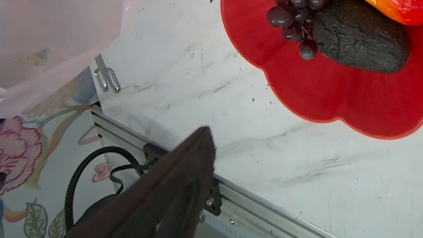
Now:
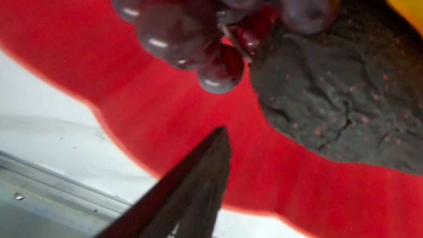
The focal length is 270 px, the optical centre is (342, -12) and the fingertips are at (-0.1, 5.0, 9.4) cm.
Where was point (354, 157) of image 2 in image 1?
[347, 57]
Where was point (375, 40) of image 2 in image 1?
[344, 7]
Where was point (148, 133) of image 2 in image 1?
[282, 82]
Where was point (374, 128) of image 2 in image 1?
[347, 39]
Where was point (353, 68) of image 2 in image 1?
[334, 17]
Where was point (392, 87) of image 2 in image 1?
[348, 21]
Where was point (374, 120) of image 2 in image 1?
[346, 36]
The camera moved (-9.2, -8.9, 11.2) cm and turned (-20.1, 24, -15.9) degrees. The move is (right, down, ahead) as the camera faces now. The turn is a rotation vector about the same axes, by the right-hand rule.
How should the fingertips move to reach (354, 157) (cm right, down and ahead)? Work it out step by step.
Match in image 1: (347, 57)
Lens distortion: small
Without the rotation = (347, 57) rotated by (20.1, -24, 15.9) degrees = (222, -56)
Disparity in y = -56 - 157 = -213 px
Pixels from centre = -56 - (-12) = -44 px
Depth = (focal length · move down - pixels from centre · move ahead) / disparity = (270 · (-8.9) - (-44) · 11.2) / (-213) = (-2403 - (-492.8)) / (-213) = -1910.2 / (-213) = 9.0 cm
Right of the camera ≈ 0.4 cm
Down from the camera ≈ 5.3 cm
From the fingertips = (right, down, depth) - fingertips = (0.4, 5.3, 9.0) - (-0.1, 5.0, 9.4) = (0.5, 0.3, -0.4) cm
Is that point where the fingertips would close? yes
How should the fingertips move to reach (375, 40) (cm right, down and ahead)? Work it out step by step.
Match in image 1: (344, 7)
Lens distortion: small
Without the rotation = (344, 7) rotated by (20.1, -24, 15.9) degrees = (230, -111)
Disparity in y = -111 - 40 = -151 px
Pixels from centre = -111 - (-12) = -99 px
Depth = (focal length · move down - pixels from centre · move ahead) / disparity = (270 · (-8.9) - (-99) · 11.2) / (-151) = (-2403 - (-1108.8)) / (-151) = -1294.2 / (-151) = 8.6 cm
Right of the camera ≈ 1.0 cm
Down from the camera ≈ 1.5 cm
From the fingertips = (right, down, depth) - fingertips = (1.0, 1.5, 8.6) - (-0.1, 5.0, 9.4) = (1.1, -3.5, -0.8) cm
Is that point where the fingertips would close? no
